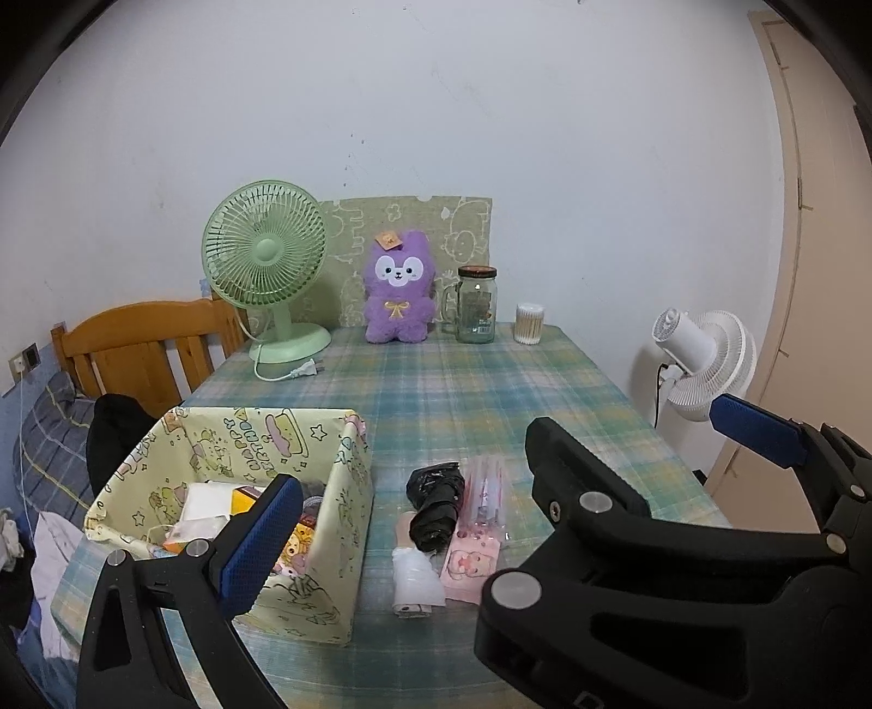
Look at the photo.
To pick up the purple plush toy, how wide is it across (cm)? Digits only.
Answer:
12.5
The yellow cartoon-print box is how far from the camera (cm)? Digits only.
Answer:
25.9
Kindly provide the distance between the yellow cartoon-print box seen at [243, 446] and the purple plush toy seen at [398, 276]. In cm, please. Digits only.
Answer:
43.3
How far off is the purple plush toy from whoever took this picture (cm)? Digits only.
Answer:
59.7
